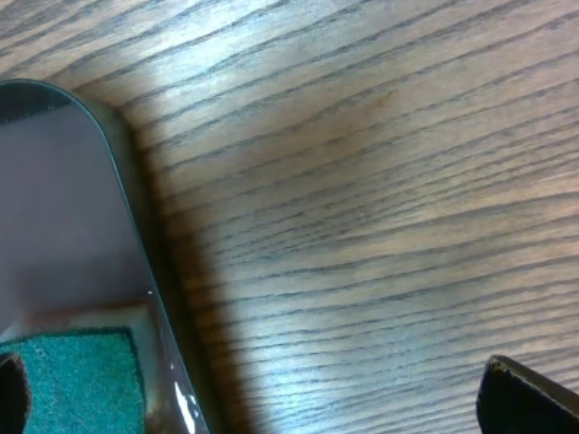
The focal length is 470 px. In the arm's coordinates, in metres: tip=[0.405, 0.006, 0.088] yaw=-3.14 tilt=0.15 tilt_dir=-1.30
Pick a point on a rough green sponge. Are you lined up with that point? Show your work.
Rough green sponge: pixel (86, 431)
Where the gripper would land: (261, 229)
Gap right in the image ≈ -0.065 m
Gap up in the image ≈ -0.073 m
Image right, in the arm's axes = (cos(yaw), sin(yaw)) = (cos(-3.14), sin(-3.14)) = (-1.000, -0.002)
Image up, in the arm's axes = (-sin(yaw), cos(yaw)) = (0.002, -1.000)
Move = gap right · image right + gap up · image up = -0.065 · (-1.000, -0.002) + (-0.073) · (0.002, -1.000) = (0.065, 0.073) m
New position = tip + move = (0.405, 0.006) + (0.065, 0.073) = (0.470, 0.079) m
Length of the move = √(0.065² + 0.073²) = 0.098 m
Lined up (within 0.02 m)? 0.098 ≥ 0.02, so no
